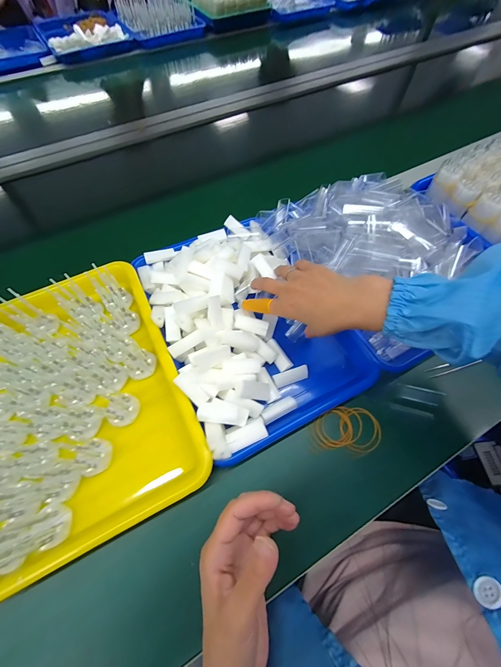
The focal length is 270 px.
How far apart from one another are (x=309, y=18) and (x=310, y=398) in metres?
1.65

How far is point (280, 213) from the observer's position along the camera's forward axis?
45.2 centimetres

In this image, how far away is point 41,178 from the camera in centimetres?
141.3

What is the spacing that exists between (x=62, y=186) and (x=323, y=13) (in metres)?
1.51

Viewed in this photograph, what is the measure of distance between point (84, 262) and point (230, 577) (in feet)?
6.37

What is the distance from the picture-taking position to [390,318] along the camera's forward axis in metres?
0.25

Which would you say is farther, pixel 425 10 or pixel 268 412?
pixel 425 10

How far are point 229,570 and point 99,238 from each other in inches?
74.51

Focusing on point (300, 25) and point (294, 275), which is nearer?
point (294, 275)

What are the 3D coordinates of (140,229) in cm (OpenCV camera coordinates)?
(-77.9, -74.0, 194.4)

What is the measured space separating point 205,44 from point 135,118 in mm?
662

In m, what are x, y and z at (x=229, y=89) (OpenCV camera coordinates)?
(-0.142, -1.648, 1.842)

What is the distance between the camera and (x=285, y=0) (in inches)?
41.35

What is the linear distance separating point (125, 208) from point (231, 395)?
186.5 cm

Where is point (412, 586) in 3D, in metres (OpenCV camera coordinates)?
(0.158, 0.246, 0.266)

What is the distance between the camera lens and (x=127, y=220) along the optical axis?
1.84 metres

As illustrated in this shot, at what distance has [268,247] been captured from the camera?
1.440 ft

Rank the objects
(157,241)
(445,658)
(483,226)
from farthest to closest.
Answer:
1. (157,241)
2. (483,226)
3. (445,658)

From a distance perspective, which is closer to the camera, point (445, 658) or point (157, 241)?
point (445, 658)

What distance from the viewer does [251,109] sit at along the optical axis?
2.01 meters

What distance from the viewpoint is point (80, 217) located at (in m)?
1.60

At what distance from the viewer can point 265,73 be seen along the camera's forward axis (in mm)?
1744

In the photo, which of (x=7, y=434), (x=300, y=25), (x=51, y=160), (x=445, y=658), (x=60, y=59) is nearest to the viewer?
(x=445, y=658)
